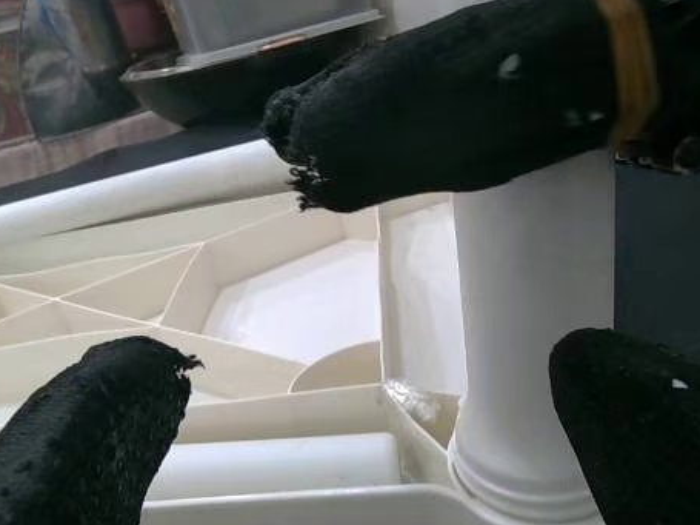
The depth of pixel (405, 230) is 35.9 centimeters.
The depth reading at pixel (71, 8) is 96.4 centimeters.
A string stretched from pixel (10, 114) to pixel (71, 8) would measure 19.2 centimeters.
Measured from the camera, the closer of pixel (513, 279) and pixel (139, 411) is pixel (139, 411).
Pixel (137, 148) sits 77.1 centimeters from the camera.
